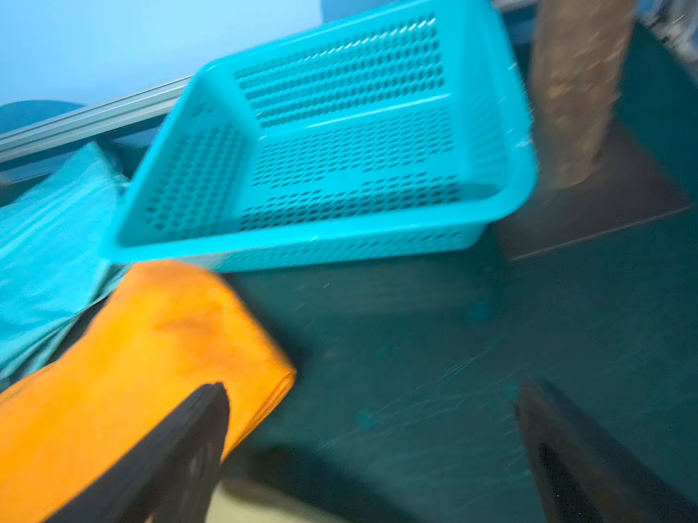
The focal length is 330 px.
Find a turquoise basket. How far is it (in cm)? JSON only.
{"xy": [340, 144], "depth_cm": 42.6}
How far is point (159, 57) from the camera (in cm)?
45.7
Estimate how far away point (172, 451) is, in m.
0.07
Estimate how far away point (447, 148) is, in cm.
36.9
